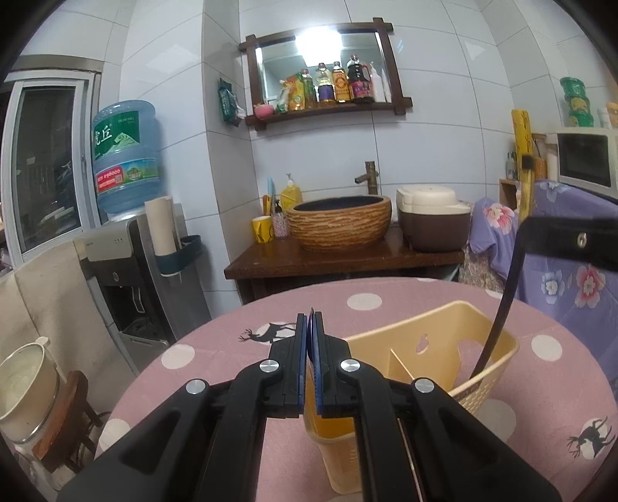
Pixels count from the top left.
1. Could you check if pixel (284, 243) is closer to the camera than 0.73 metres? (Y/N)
N
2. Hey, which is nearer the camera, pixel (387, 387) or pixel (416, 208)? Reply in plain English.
Measured from the camera, the closer of pixel (387, 387) and pixel (416, 208) is pixel (387, 387).
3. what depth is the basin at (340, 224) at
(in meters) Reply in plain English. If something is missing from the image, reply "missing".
The camera depth at the basin at (340, 224) is 0.701 metres.
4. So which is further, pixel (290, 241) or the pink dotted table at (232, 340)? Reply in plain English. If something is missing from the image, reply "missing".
Between pixel (290, 241) and the pink dotted table at (232, 340), the one lying at greater depth is pixel (290, 241).
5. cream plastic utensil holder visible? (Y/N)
Y
